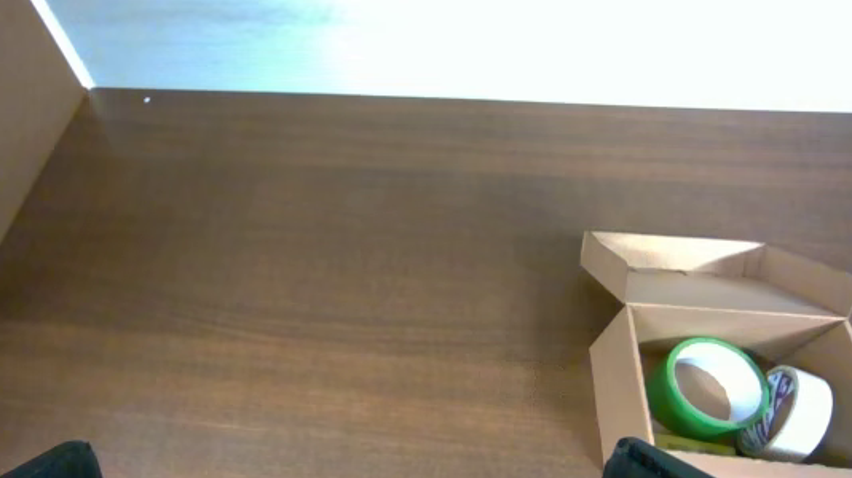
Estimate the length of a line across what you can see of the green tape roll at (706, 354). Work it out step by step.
True size ≈ 10.3 cm
Edge pixels: (675, 432), (742, 352)
Size in pixels = √((742 − 675)² + (432 − 352)²) = 104 px
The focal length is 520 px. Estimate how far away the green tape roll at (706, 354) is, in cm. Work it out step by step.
Depth = focal length × true size ÷ size in pixels = 520 × 10.3 ÷ 104 = 51.5 cm
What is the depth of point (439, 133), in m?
0.744
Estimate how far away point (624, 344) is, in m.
0.473
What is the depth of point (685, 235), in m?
0.635
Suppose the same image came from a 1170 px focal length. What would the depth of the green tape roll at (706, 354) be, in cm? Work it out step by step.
Depth = focal length × true size ÷ size in pixels = 1170 × 10.3 ÷ 104 = 115.9 cm
